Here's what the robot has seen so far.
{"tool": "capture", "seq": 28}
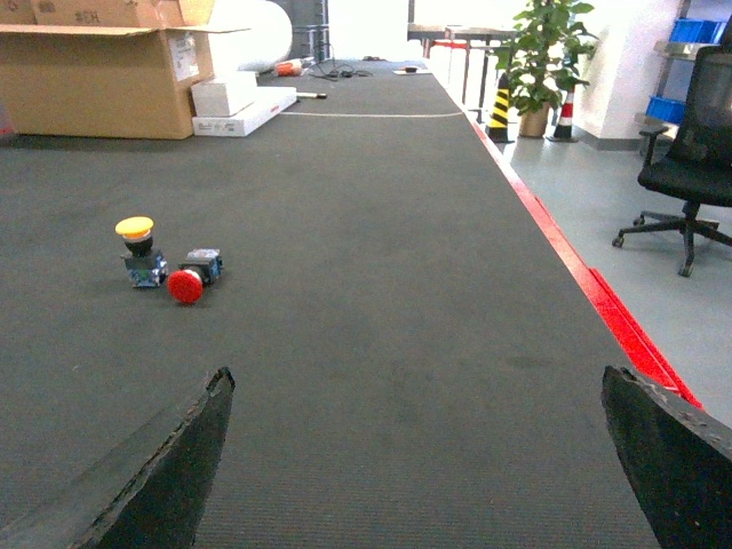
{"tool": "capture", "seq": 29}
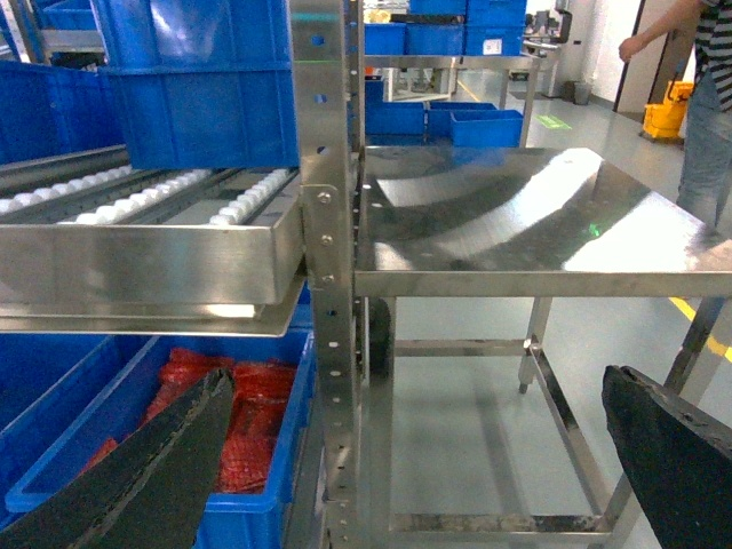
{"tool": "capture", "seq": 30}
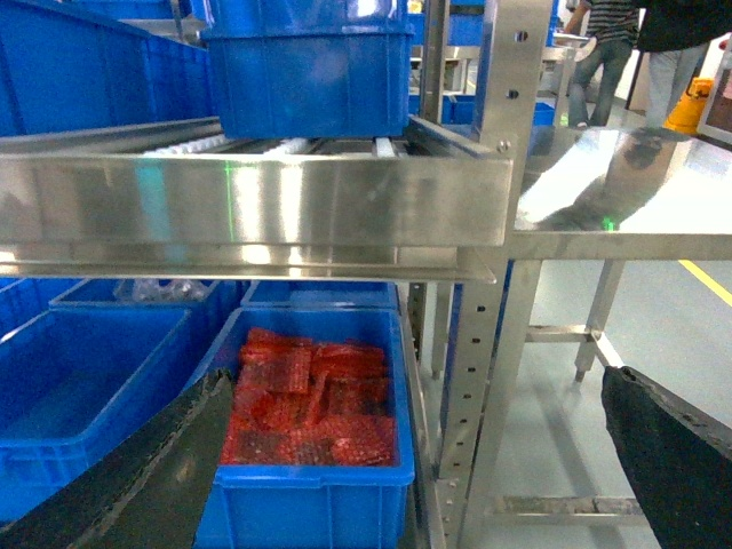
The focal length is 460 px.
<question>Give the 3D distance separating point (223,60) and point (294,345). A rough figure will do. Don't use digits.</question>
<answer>fifty-four centimetres</answer>
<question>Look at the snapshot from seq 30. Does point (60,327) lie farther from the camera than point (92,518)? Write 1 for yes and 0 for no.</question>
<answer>1</answer>
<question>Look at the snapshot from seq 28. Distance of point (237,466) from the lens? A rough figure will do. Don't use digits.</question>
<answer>thirty-three centimetres</answer>
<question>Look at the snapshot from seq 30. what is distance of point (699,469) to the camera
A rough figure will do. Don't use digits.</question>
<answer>seven centimetres</answer>
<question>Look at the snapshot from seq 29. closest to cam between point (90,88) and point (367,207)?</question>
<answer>point (367,207)</answer>
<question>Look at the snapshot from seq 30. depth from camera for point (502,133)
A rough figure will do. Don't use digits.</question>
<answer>forty-five centimetres</answer>
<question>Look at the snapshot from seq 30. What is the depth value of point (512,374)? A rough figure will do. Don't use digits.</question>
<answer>sixty-seven centimetres</answer>
